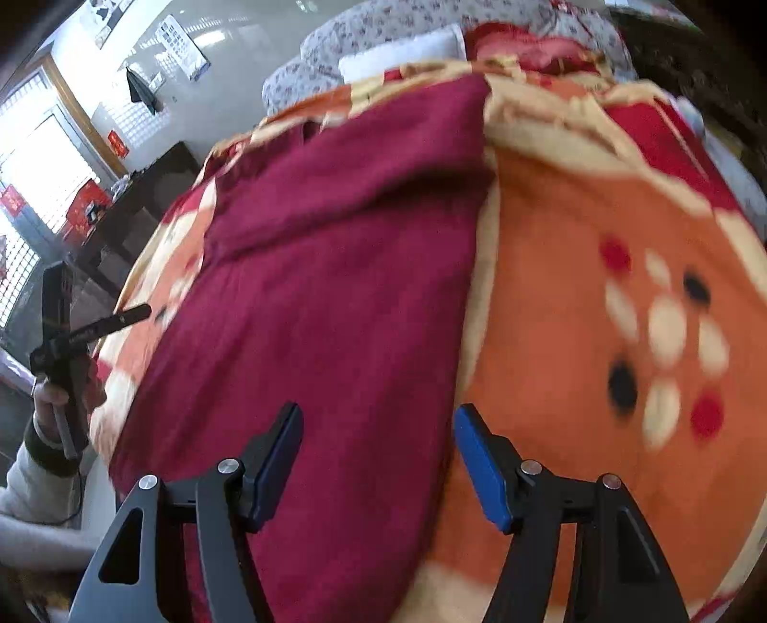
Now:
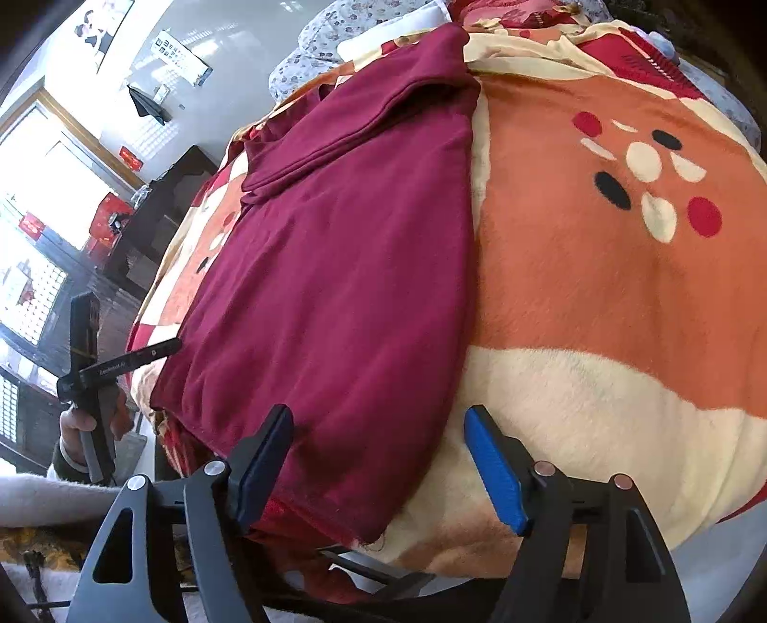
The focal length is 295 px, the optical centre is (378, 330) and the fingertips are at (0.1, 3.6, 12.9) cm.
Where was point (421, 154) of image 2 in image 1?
[409, 271]
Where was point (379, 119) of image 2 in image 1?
[367, 199]
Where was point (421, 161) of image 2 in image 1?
[408, 285]
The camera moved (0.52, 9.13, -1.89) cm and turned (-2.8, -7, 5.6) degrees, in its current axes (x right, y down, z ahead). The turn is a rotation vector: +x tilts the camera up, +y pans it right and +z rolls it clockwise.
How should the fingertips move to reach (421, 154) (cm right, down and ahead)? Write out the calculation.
In image 1: (409, 271)
Lens distortion: too large to triangulate
Depth by eye: about 20.6 cm
Right of the camera: about 3.5 cm
Down from the camera: about -14.2 cm
Offset = (right, down, depth) - fingertips = (3.5, -14.2, 20.6) - (0.1, 3.6, 12.9) = (3.4, -17.8, 7.7) cm
Would closing now pinch that exact spot? no
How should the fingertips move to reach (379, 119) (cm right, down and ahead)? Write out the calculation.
In image 1: (367, 199)
Lens distortion: too large to triangulate
Depth by eye: about 23.7 cm
Right of the camera: about 0.1 cm
Down from the camera: about -20.9 cm
Offset = (right, down, depth) - fingertips = (0.1, -20.9, 23.7) - (0.1, 3.6, 12.9) = (0.0, -24.5, 10.8) cm
Would closing now pinch that exact spot? no
